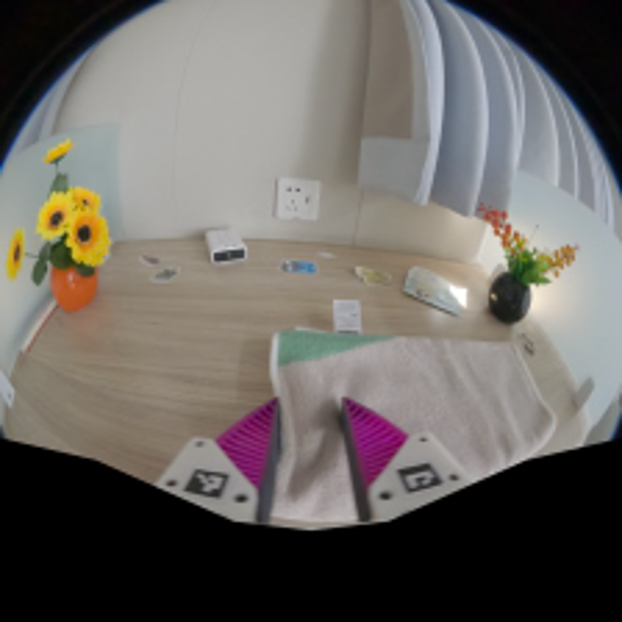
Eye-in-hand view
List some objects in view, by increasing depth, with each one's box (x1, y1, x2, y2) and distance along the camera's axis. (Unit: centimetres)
1. white card: [333, 300, 361, 333]; 32.6 cm
2. black vase: [489, 272, 530, 325]; 33.6 cm
3. white digital clock: [205, 228, 247, 264]; 40.6 cm
4. white booklet: [403, 267, 461, 317]; 41.7 cm
5. blue sticker: [280, 261, 317, 275]; 42.1 cm
6. white wall socket: [275, 178, 322, 219]; 45.9 cm

